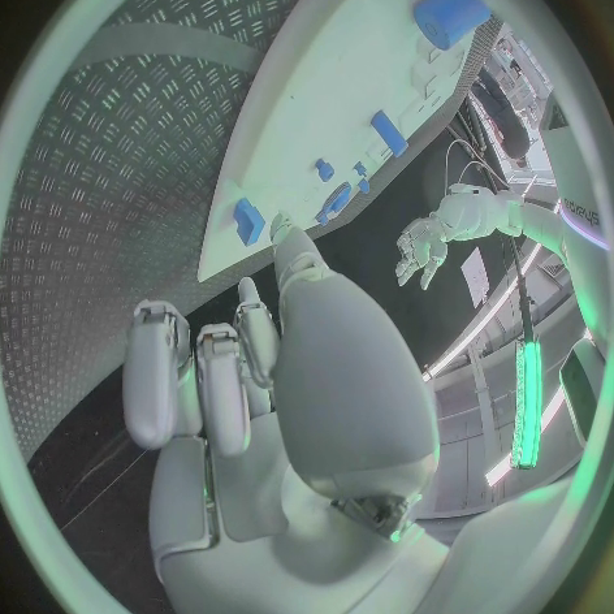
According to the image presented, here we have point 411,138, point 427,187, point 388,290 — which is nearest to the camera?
point 411,138

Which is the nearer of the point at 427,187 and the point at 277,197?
the point at 277,197

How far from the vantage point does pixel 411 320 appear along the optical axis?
104.3 cm

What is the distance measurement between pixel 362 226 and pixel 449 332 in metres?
0.88

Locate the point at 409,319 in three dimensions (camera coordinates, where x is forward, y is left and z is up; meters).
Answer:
(1.043, -0.673, -0.066)

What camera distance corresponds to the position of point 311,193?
0.734ft

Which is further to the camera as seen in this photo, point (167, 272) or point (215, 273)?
point (215, 273)

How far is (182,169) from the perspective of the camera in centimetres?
6.7

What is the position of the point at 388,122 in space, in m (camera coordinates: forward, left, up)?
(0.113, -0.074, 0.130)

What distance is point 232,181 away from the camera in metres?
0.10

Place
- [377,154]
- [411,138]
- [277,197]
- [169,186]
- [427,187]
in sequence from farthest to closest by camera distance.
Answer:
[427,187] > [411,138] > [377,154] > [277,197] > [169,186]

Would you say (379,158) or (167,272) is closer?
(167,272)

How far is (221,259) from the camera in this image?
173 mm

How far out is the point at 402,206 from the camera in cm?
84.1

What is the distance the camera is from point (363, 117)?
109mm

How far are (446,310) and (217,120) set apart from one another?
137.7cm

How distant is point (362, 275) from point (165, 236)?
1.03 m

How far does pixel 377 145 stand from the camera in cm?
20.8

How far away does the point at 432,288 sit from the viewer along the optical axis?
3.196 feet

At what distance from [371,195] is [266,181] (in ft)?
2.06

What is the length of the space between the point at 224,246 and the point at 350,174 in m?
0.24

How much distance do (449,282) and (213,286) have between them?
1312 millimetres

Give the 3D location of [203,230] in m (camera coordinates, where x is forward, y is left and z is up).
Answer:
(0.119, 0.081, 0.048)
